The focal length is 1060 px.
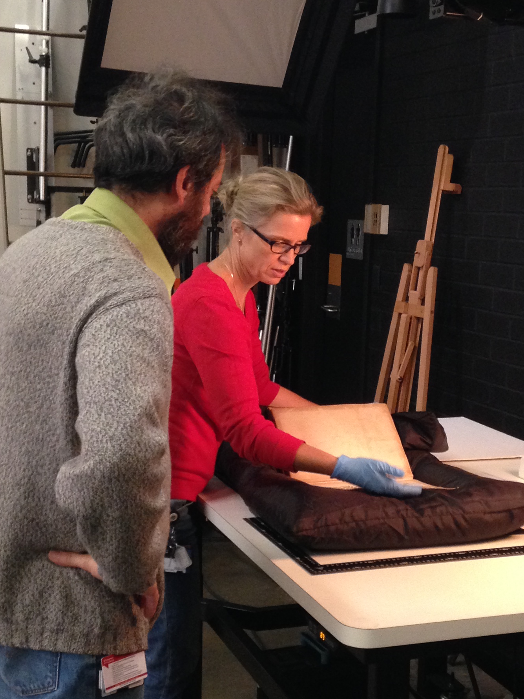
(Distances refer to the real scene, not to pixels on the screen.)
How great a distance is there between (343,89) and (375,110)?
0.61m

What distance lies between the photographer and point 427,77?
4.30 metres

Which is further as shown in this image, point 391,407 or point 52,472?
point 391,407

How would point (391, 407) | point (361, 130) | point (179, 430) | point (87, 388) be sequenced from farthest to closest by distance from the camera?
1. point (361, 130)
2. point (391, 407)
3. point (179, 430)
4. point (87, 388)

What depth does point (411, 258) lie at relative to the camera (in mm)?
4485

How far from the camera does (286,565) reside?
6.18 feet

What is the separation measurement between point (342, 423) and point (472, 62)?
2144 millimetres

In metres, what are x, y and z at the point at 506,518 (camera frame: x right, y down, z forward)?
(0.47, 0.33, 2.02)

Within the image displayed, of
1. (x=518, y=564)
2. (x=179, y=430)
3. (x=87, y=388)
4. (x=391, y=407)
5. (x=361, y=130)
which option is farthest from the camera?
(x=361, y=130)

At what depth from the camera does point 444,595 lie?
5.76 feet

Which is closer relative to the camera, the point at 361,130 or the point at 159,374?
the point at 159,374

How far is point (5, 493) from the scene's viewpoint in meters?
1.46

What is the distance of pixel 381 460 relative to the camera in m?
2.24

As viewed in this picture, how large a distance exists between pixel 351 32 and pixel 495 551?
3.56 meters

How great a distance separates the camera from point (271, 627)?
2722mm

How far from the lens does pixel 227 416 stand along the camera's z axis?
2197mm

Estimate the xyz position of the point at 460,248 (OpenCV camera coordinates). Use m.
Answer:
(0.76, -0.38, 4.05)

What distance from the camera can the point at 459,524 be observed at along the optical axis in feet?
6.50

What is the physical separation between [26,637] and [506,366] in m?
2.60

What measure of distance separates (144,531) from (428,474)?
1.10 metres

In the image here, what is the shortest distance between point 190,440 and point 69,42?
11.8 ft

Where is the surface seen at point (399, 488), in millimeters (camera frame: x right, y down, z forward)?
(270, 273, 2058)

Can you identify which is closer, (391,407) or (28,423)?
(28,423)
